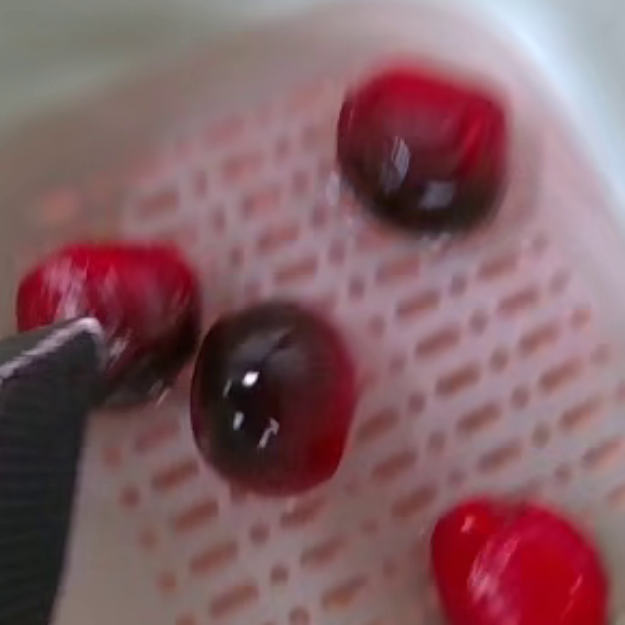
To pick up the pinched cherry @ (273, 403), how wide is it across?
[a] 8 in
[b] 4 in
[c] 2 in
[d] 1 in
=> [d] 1 in
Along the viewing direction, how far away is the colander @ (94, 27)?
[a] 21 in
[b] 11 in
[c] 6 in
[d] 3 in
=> [c] 6 in
